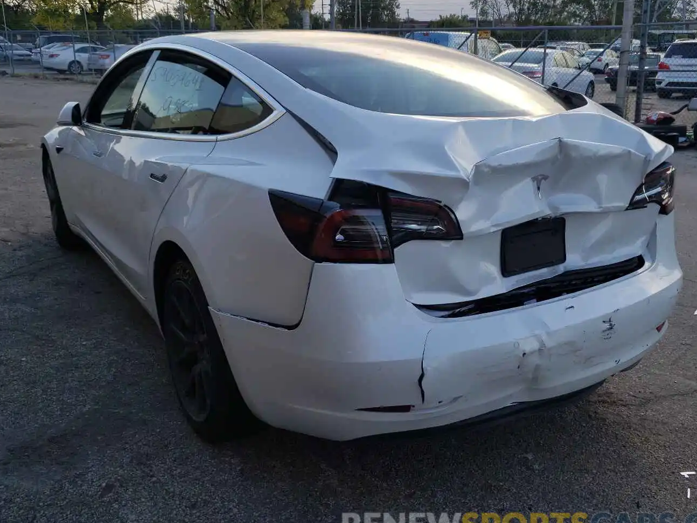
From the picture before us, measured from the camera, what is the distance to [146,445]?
2905 mm

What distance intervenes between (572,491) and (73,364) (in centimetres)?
244

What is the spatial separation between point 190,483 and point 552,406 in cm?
134

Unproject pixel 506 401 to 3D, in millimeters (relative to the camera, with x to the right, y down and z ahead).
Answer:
(517, 457, 2340)

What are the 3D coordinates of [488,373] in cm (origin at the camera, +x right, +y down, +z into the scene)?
(44, 35, 222)

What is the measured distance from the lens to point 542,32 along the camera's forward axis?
13129 millimetres

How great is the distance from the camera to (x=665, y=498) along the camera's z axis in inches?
101

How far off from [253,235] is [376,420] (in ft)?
2.33

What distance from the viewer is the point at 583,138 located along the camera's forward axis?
2.47 m

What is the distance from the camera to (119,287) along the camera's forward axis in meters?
4.67

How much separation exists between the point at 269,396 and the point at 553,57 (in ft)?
44.8

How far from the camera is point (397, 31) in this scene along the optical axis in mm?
16095

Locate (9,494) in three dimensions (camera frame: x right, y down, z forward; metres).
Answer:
(-1.22, 0.84, 2.60)

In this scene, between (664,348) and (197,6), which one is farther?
(197,6)

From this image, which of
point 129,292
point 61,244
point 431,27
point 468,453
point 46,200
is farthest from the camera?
point 431,27

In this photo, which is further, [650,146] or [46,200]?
[46,200]

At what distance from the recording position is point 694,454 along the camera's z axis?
2811mm

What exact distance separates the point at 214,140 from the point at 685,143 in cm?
981

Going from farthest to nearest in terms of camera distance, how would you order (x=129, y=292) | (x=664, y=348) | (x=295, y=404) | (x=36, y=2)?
(x=36, y=2), (x=129, y=292), (x=664, y=348), (x=295, y=404)

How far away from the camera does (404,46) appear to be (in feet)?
11.8

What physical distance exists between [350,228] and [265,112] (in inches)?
29.8

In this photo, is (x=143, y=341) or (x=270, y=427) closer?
(x=270, y=427)

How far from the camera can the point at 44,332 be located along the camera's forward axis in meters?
4.00
